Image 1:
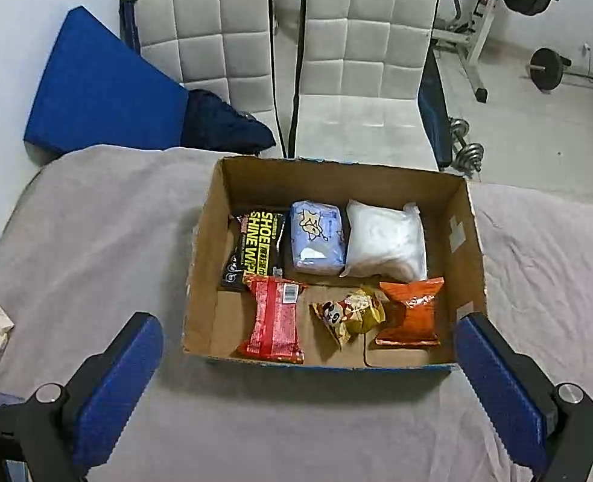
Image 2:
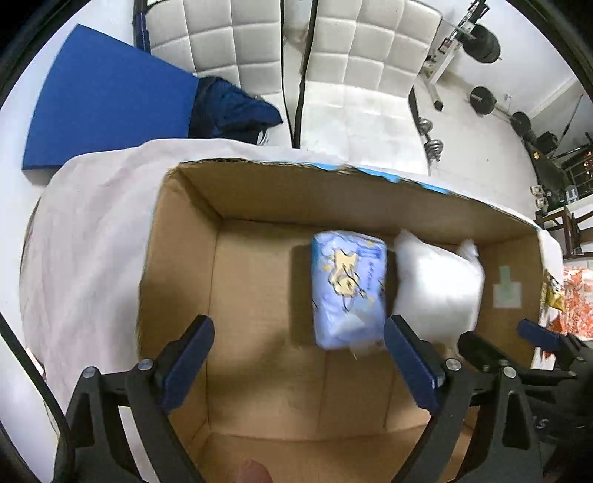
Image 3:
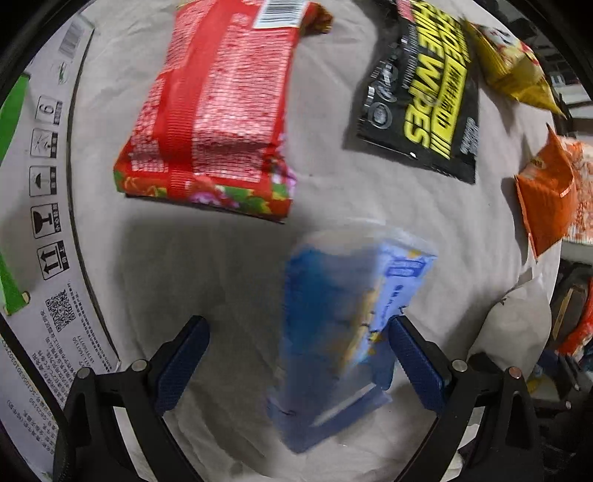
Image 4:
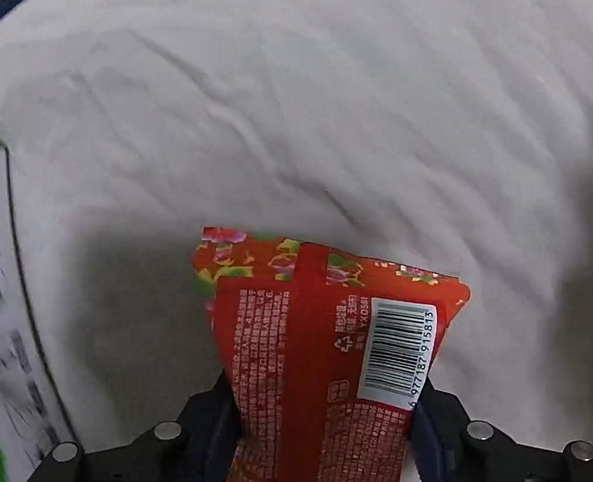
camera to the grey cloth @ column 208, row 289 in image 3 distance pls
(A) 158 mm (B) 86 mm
B
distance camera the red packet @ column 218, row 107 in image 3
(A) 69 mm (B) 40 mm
A
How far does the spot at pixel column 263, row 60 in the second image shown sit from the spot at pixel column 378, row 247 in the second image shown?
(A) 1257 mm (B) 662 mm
B
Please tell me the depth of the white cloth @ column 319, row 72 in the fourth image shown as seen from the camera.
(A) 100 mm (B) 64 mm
A
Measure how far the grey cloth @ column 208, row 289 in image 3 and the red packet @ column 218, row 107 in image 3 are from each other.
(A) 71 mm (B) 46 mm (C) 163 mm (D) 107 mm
A
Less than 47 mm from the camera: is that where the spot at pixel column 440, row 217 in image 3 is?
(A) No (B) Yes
A
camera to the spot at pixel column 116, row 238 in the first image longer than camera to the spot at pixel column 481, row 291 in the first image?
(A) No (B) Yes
B
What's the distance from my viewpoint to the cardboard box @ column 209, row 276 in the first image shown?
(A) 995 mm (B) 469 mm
B
